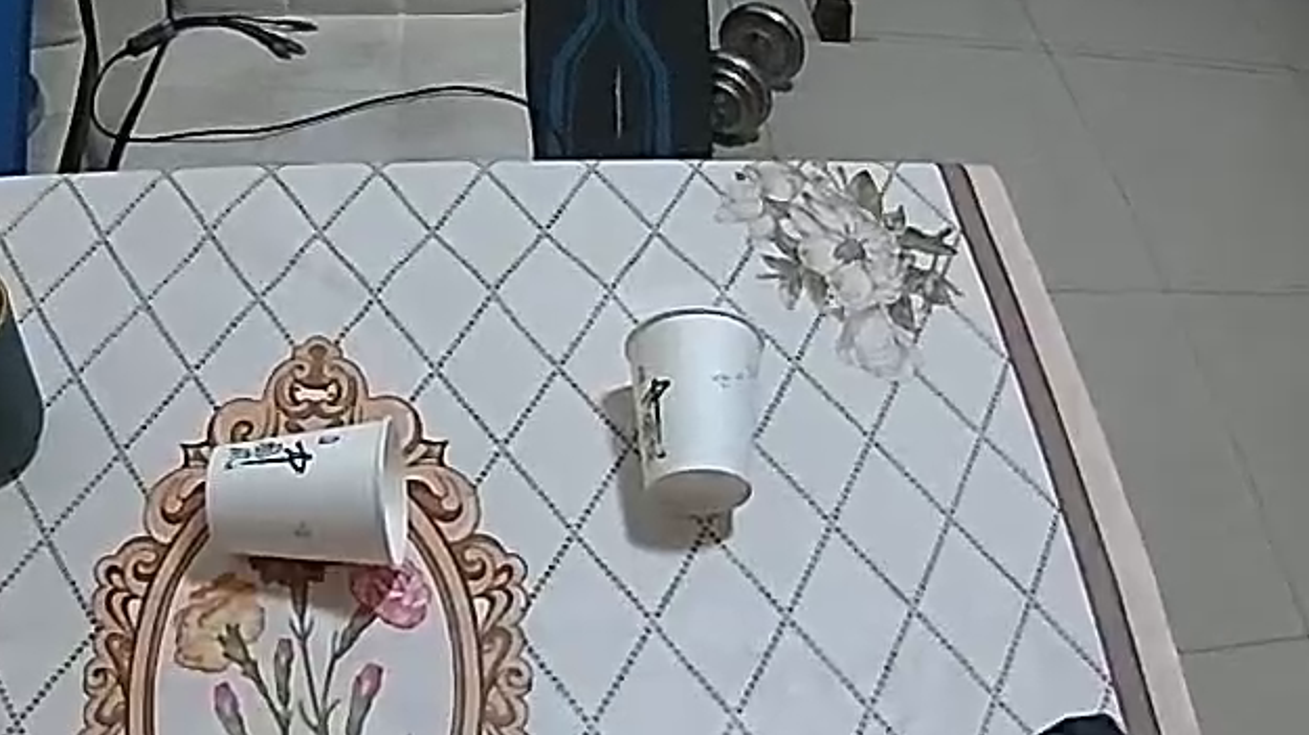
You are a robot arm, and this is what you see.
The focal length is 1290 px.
Q: Drag the printed white paper cup at 329,486 horizontally toward the nearest side edge of the frame. Which of its sides is at the back, left or right?
A: right
Q: If someone blew on the printed white paper cup at 329,486 from the side facing away from the middle of the photo, which way would it drift in the image, right or left?
A: right
Q: If y coordinates were measured upward from the bottom edge of the photo, which of the printed white paper cup at 329,486 or the plain white cup at 700,363 would have the smaller y?
A: the printed white paper cup
